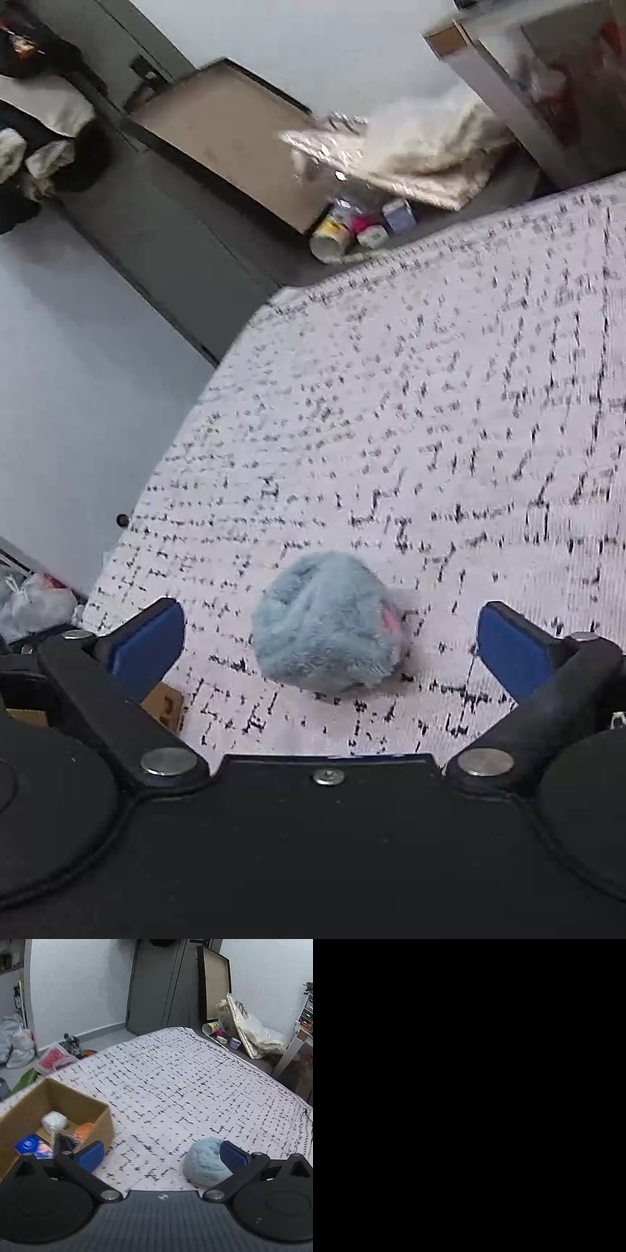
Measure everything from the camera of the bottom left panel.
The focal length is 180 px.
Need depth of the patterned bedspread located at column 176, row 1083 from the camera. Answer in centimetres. Looks like 45.4 centimetres.
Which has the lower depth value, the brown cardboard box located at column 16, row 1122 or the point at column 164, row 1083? The closer one is the brown cardboard box located at column 16, row 1122.
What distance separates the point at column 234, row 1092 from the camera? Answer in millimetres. It's 470 millimetres away.
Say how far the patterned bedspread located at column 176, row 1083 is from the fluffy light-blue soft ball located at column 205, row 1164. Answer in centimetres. That's roughly 25.4 centimetres.
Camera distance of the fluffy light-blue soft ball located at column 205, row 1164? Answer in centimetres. It's roughly 23.5 centimetres from the lens.
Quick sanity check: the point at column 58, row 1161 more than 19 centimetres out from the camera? No.
